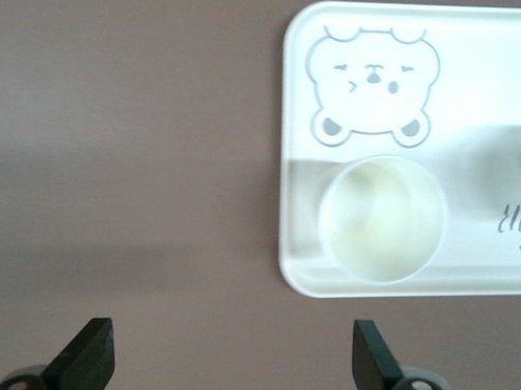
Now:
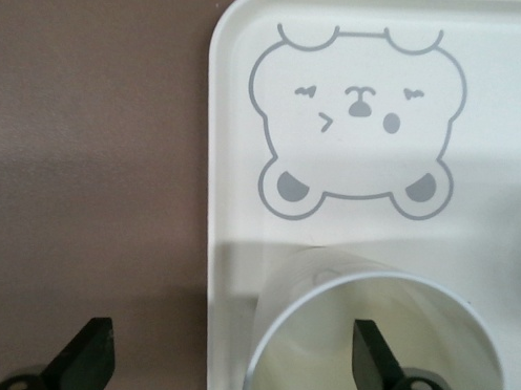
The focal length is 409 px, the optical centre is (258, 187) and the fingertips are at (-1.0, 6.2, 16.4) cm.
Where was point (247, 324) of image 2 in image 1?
[304, 211]
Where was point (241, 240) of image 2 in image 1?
[300, 159]
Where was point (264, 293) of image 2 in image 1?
[315, 190]
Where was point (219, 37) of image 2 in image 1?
[289, 34]
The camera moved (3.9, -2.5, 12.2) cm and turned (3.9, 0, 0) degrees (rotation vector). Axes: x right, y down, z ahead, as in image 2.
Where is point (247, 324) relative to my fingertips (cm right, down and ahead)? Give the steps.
Match in image 1: (304, 211)
Lens distortion: small
Without the rotation = (304, 211) rotated by (-3.9, 0, 0) degrees = (304, 239)
Shift in y = 239 − 324 = -85 px
Pixels from centre = 239 − 187 = 52 px
Depth = (focal length × move down − pixels from centre × move ahead) ÷ shift = (409 × (-2.5) − 52 × 12.2) ÷ (-85) = (-1022.5 − 634.4) ÷ (-85) = -1656.9 ÷ (-85) = 19.5 cm
Right of the camera = (x − centre x) × depth ÷ focal length = (247 − 258) × 19.5 ÷ 409 = -0.5 cm
Down from the camera = (y − centre y) × depth ÷ focal length = (324 − 187) × 19.5 ÷ 409 = 6.5 cm
Offset = (right, down, depth) − fingertips = (-0.5, 6.5, 19.5) − (-1.0, 6.2, 16.4) = (0.5, 0.3, 3.1) cm
Between the fingers? no
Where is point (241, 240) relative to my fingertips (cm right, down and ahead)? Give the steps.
Match in image 1: (300, 159)
Lens distortion: small
Without the rotation = (300, 159) rotated by (-3.9, 0, 0) degrees = (300, 187)
Shift in x = 300 − 241 = 59 px
Pixels from centre = 300 − 258 = 42 px
Depth = (focal length × move right − pixels from centre × move ahead) ÷ shift = (409 × 3.9 − 42 × 12.2) ÷ 59 = (1595.1 − 512.4) ÷ 59 = 1082.7 ÷ 59 = 18.4 cm
Right of the camera = (x − centre x) × depth ÷ focal length = (241 − 258) × 18.4 ÷ 409 = -0.8 cm
Down from the camera = (y − centre y) × depth ÷ focal length = (240 − 187) × 18.4 ÷ 409 = 2.4 cm
Offset = (right, down, depth) − fingertips = (-0.8, 2.4, 18.4) − (-1.0, 6.2, 16.4) = (0.2, -3.8, 2.0) cm
Between the fingers? no
